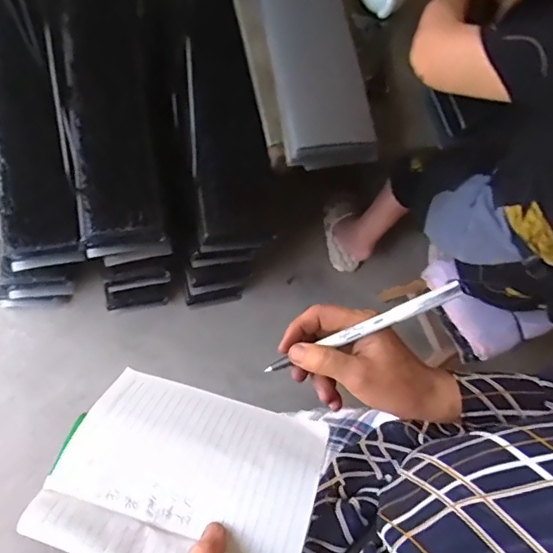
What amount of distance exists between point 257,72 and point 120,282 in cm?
54.5

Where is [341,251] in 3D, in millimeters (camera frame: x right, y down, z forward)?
(188, -70, 1567)

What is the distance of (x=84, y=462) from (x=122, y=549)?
79mm

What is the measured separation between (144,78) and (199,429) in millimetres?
828

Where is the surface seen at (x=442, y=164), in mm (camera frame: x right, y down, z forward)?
(398, -268, 1323)

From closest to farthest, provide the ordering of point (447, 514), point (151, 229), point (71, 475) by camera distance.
point (447, 514), point (71, 475), point (151, 229)

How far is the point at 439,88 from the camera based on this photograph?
36.50 inches

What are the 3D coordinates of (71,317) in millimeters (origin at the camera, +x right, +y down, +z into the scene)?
(-517, 103, 1283)

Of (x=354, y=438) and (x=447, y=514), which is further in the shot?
(x=354, y=438)

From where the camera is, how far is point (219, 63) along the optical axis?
103.7 centimetres

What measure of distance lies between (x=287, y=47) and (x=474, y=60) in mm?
350

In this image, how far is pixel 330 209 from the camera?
1.514m

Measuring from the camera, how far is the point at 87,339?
4.185 ft

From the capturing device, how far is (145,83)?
41.28 inches

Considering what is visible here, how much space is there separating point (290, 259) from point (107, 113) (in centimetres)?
67.0

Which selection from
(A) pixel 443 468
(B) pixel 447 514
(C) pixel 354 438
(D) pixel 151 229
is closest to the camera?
(B) pixel 447 514

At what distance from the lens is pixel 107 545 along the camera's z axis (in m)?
0.348

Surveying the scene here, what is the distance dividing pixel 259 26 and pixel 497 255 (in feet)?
2.088

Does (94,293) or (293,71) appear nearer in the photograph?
(293,71)

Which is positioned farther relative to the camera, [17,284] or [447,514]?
[17,284]

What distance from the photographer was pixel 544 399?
0.402 meters

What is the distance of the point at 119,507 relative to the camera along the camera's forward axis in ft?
1.239

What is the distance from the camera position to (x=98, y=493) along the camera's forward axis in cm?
38.3
